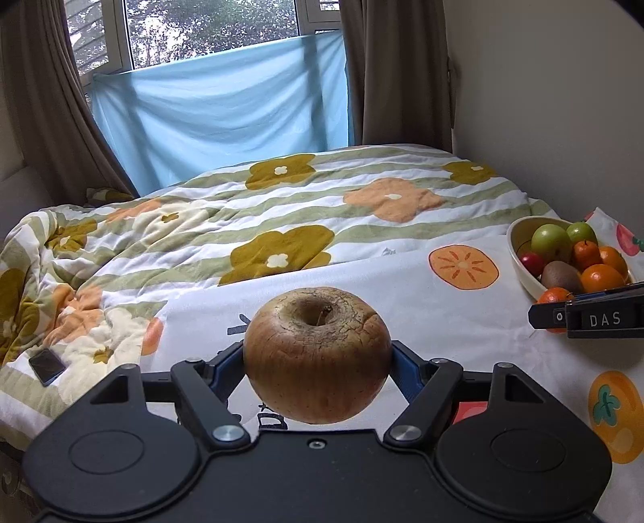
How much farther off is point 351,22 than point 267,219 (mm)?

168 mm

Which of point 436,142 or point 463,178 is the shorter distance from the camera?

point 463,178

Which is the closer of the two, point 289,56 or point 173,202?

point 173,202

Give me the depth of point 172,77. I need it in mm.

1095 mm

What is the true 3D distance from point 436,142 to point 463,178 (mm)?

609 mm

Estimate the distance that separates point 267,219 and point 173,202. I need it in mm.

437 mm

